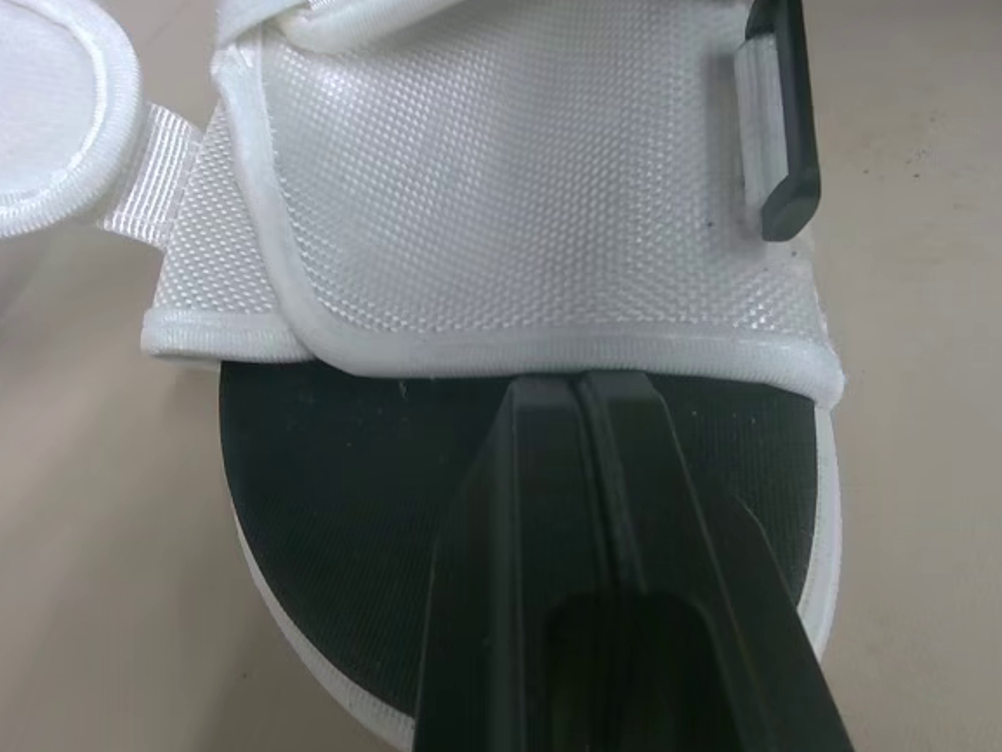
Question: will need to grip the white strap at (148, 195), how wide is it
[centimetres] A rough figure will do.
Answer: I'd say 1 centimetre.

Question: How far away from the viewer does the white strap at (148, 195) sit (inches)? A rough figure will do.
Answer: Looks like 5 inches.

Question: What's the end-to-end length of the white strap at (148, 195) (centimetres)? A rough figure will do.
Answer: I'd guess 2 centimetres.

